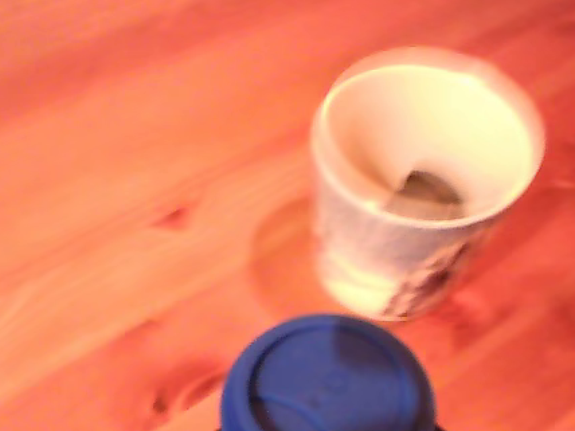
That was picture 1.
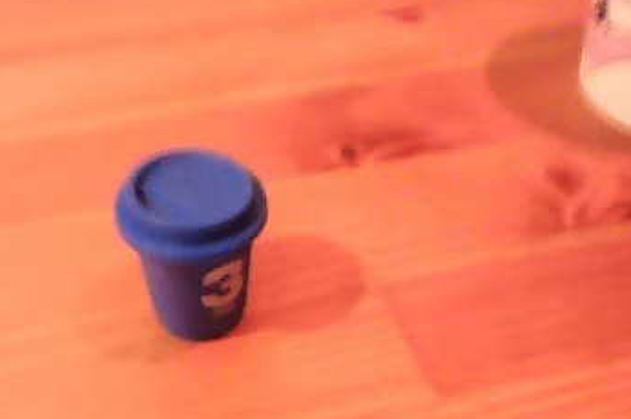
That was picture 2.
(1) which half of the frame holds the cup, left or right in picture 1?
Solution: Right.
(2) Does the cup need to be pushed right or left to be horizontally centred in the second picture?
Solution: Right.
